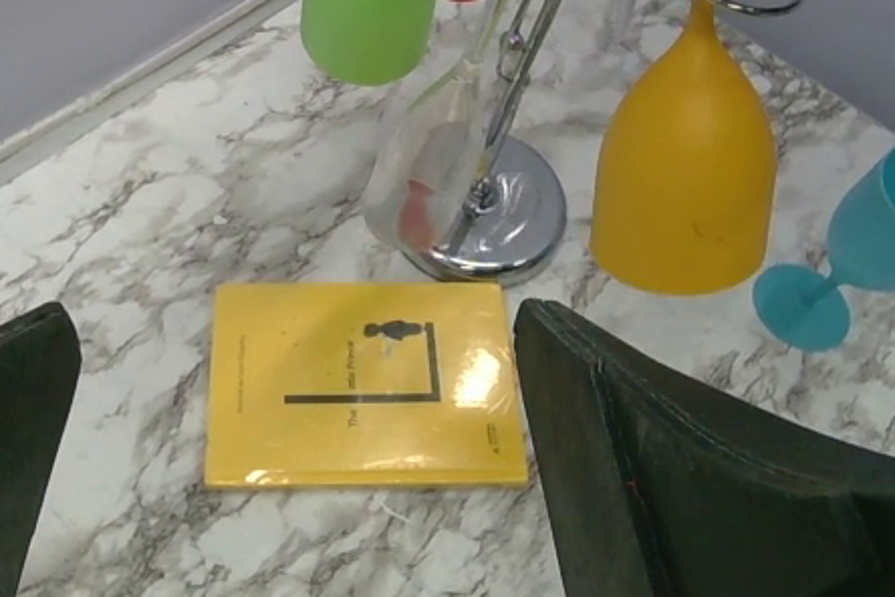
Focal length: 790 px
Q: How far must the end effector move forward until its tips are level with the yellow booklet near [341, 382]? Use a full sentence.
A: The forward distance from the fingertips along the gripper's pointing direction to the yellow booklet near [341, 382] is 18.8 centimetres.
Q: State the lateral offset of the yellow booklet near [341, 382] with respect to the gripper tips. Use a full sentence.
A: Centering the tool tip on the yellow booklet near [341, 382] calls for a sideways translation of 1.4 centimetres to the right.
